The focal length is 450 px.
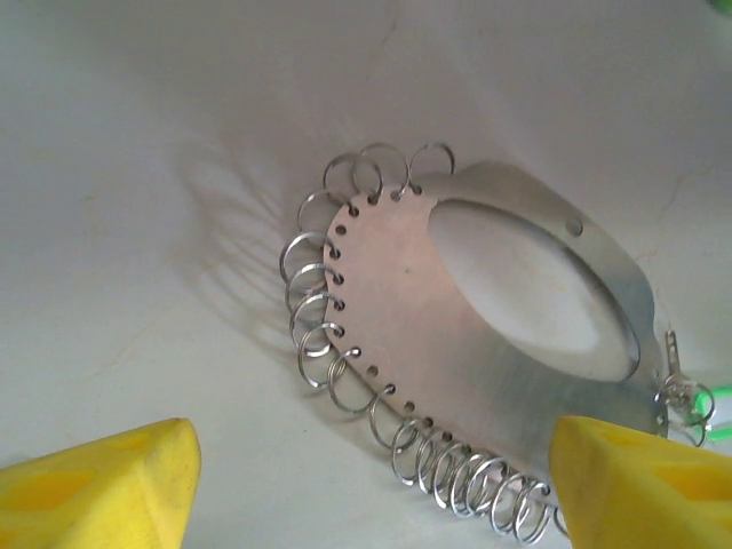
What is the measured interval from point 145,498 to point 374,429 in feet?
0.336

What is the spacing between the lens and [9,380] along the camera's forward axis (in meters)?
0.140

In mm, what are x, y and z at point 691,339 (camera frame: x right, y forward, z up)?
(156, 213, -31)

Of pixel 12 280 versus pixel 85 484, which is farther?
pixel 12 280

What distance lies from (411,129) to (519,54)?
74 millimetres

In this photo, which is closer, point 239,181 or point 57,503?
point 57,503

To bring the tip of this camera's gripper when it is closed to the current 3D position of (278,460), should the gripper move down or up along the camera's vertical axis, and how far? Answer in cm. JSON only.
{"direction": "down", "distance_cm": 3.0}

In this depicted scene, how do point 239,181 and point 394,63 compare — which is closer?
point 239,181

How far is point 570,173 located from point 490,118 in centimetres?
4.6

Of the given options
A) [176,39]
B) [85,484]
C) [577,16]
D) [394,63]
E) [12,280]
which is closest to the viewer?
[85,484]

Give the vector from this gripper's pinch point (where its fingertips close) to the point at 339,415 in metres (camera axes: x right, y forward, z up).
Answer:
(-0.012, 0.071, -0.017)

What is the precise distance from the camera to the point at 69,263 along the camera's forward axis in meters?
0.150

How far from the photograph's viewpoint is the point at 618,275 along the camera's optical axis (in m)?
0.208

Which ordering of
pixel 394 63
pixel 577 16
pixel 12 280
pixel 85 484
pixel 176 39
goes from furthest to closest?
1. pixel 577 16
2. pixel 394 63
3. pixel 176 39
4. pixel 12 280
5. pixel 85 484

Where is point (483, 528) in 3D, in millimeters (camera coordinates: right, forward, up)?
(45, 172, -98)

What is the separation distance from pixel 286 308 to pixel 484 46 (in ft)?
0.502

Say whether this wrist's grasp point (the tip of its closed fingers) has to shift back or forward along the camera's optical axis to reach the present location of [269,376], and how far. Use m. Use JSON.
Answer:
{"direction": "forward", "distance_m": 0.067}

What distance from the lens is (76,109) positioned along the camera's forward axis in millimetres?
158

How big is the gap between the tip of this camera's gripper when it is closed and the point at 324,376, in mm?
74

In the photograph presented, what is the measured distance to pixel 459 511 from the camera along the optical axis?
17.0 cm

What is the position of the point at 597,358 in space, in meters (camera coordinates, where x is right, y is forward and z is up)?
(0.102, 0.197, -0.037)

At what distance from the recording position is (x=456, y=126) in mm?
198

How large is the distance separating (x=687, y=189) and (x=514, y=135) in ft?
0.335

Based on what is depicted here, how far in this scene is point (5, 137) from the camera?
151 mm

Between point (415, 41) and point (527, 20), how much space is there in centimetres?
6.4

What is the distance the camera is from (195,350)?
156 millimetres

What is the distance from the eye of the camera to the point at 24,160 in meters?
0.151
